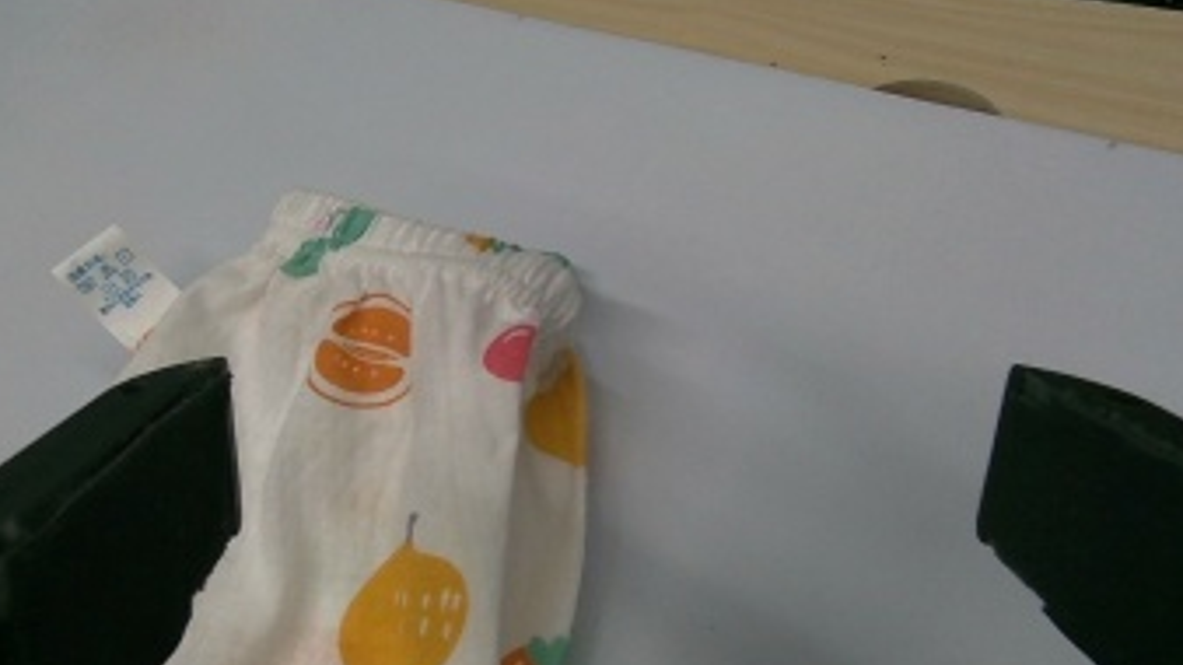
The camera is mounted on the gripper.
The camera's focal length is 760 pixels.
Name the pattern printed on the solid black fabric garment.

The garment is white, not black, with a fruit print.

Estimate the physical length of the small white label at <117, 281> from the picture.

31mm

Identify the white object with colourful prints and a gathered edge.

It is a fabric garment with a fruit print and an elastic band.

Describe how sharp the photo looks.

The photo is slightly soft and blurry, with fine details hard to make out.

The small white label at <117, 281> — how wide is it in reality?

17mm

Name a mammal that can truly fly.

A bat is a mammal that can truly fly.

